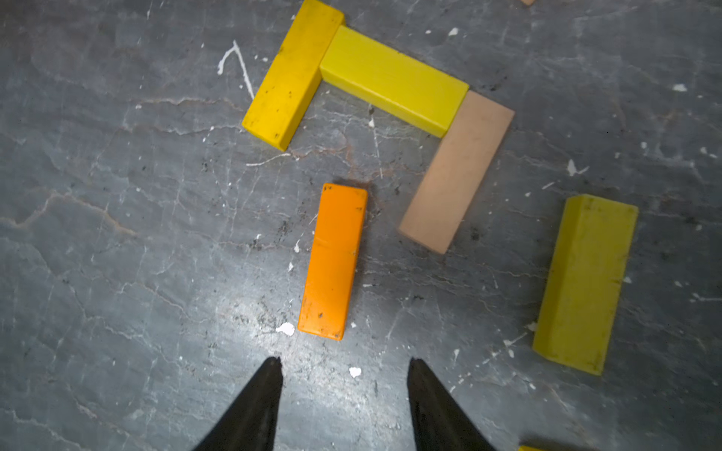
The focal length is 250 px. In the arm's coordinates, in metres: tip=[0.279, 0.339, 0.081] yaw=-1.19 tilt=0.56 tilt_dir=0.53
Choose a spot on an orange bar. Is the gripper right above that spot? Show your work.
Orange bar: at (331, 261)
Going straight down, the gripper lands at: (359, 319)
Error right in the picture ≈ -0.017 m
Error up in the picture ≈ 0.036 m
Picture right, in the arm's axes = (cos(yaw), sin(yaw)) = (cos(-1.19), sin(-1.19)) = (0.372, -0.928)
Picture up, in the arm's axes = (-sin(yaw), cos(yaw)) = (0.928, 0.372)
Move = error right · picture right + error up · picture up = -0.017 · (0.372, -0.928) + 0.036 · (0.928, 0.372) = (0.027, 0.029) m
Goal = tip + move = (0.279, 0.339) + (0.027, 0.029) = (0.306, 0.368) m
Distance to move = √(0.027² + 0.029²) = 0.040 m
Lined up (within 0.02 m)? 0.040 ≥ 0.02, so no
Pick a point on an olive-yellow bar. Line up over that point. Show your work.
Olive-yellow bar: at (584, 282)
Going straight down, the gripper lands at: (359, 319)
Error right in the picture ≈ 0.126 m
Error up in the picture ≈ 0.026 m
Picture right, in the arm's axes = (cos(yaw), sin(yaw)) = (cos(-1.19), sin(-1.19)) = (0.372, -0.928)
Picture up, in the arm's axes = (-sin(yaw), cos(yaw)) = (0.928, 0.372)
Move = error right · picture right + error up · picture up = 0.126 · (0.372, -0.928) + 0.026 · (0.928, 0.372) = (0.071, -0.107) m
Goal = tip + move = (0.279, 0.339) + (0.071, -0.107) = (0.350, 0.232) m
Distance to move = √(0.071² + (-0.107)²) = 0.128 m
Lined up before moving (within 0.02 m)? 0.128 ≥ 0.02, so no
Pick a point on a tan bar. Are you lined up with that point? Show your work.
Tan bar: at (455, 171)
Going straight down, the gripper lands at: (359, 319)
Error right in the picture ≈ 0.058 m
Error up in the picture ≈ 0.085 m
Picture right, in the arm's axes = (cos(yaw), sin(yaw)) = (cos(-1.19), sin(-1.19)) = (0.372, -0.928)
Picture up, in the arm's axes = (-sin(yaw), cos(yaw)) = (0.928, 0.372)
Move = error right · picture right + error up · picture up = 0.058 · (0.372, -0.928) + 0.085 · (0.928, 0.372) = (0.100, -0.022) m
Goal = tip + move = (0.279, 0.339) + (0.100, -0.022) = (0.379, 0.317) m
Distance to move = √(0.100² + (-0.022)²) = 0.102 m
Lined up (within 0.02 m)? 0.102 ≥ 0.02, so no
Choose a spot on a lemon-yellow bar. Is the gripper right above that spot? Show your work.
Lemon-yellow bar: at (395, 80)
Going straight down, the gripper lands at: (359, 319)
Error right in the picture ≈ 0.022 m
Error up in the picture ≈ 0.139 m
Picture right, in the arm's axes = (cos(yaw), sin(yaw)) = (cos(-1.19), sin(-1.19)) = (0.372, -0.928)
Picture up, in the arm's axes = (-sin(yaw), cos(yaw)) = (0.928, 0.372)
Move = error right · picture right + error up · picture up = 0.022 · (0.372, -0.928) + 0.139 · (0.928, 0.372) = (0.137, 0.031) m
Goal = tip + move = (0.279, 0.339) + (0.137, 0.031) = (0.416, 0.370) m
Distance to move = √(0.137² + 0.031²) = 0.140 m
Lined up (within 0.02 m)? 0.140 ≥ 0.02, so no
